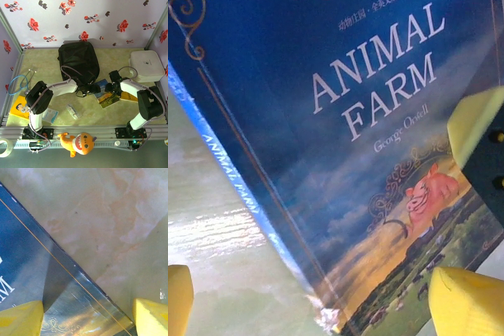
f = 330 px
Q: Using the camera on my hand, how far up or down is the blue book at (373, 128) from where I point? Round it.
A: Up: 0.02 metres
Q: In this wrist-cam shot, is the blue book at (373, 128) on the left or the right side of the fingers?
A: Right
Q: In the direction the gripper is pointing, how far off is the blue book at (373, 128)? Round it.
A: 0.05 metres
